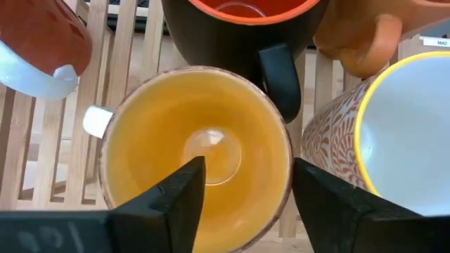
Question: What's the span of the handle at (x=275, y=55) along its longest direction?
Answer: Maybe 3.9 centimetres.

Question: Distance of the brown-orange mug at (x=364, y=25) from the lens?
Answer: Roughly 14.4 centimetres from the viewpoint.

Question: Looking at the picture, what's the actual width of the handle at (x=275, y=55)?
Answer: 1.7 centimetres wide.

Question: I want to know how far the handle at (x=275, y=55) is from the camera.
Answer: I'd say 11.3 centimetres.

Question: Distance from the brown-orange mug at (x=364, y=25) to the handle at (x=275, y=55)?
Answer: About 7.7 centimetres, straight-line.

